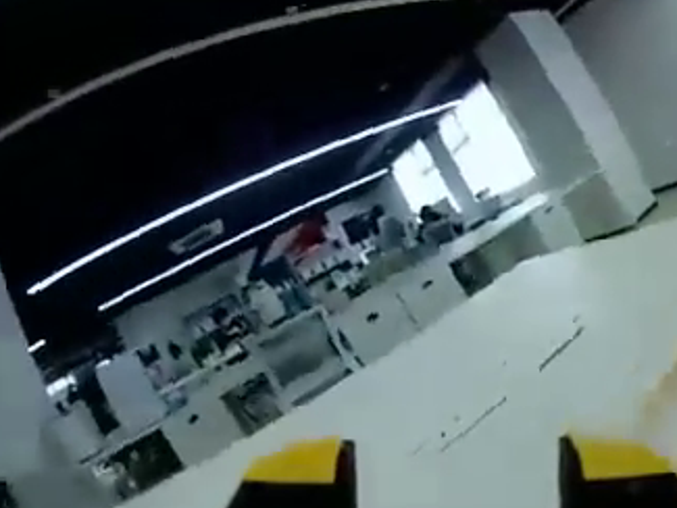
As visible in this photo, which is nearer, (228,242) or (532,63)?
(532,63)

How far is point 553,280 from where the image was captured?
0.934 m

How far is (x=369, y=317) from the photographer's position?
2.579 m

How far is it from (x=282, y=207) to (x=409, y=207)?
5.354ft

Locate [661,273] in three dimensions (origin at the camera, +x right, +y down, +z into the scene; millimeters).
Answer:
(507, 37, 562)

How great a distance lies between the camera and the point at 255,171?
4.792m

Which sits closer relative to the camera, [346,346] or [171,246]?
[346,346]

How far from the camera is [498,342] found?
74.6cm

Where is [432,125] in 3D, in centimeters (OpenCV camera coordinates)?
(120.4, -170.8, 558.3)

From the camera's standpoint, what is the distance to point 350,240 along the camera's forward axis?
213.00 inches

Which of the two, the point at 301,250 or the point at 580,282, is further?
the point at 301,250

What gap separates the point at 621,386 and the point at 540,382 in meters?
0.136

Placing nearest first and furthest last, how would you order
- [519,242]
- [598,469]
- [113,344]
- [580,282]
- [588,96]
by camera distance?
[598,469] → [580,282] → [519,242] → [588,96] → [113,344]

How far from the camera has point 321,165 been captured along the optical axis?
5.394 meters

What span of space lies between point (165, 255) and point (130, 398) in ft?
9.904

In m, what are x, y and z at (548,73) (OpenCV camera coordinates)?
(2.080, -1.876, 3.864)

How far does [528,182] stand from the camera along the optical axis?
5.094 meters

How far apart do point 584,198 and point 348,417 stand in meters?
4.096

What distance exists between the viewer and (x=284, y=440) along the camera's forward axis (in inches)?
33.71

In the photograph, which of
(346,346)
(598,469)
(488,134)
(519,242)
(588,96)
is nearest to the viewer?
(598,469)

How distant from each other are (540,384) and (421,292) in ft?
7.034

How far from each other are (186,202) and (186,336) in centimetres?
152.6

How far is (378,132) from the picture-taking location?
5.515 meters
